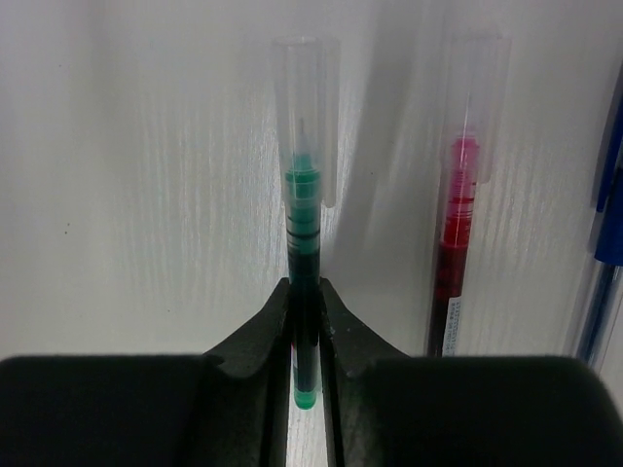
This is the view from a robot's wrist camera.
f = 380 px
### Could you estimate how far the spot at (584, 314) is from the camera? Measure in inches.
It's 5.1 in away.

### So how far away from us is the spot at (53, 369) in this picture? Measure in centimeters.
3.5 cm, roughly.

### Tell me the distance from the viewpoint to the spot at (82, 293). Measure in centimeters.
Looks like 18.5 cm.

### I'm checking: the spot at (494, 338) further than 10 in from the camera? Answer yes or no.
No

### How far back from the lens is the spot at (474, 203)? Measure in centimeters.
Maybe 12.9 cm.

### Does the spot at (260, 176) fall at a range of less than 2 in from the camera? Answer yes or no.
No

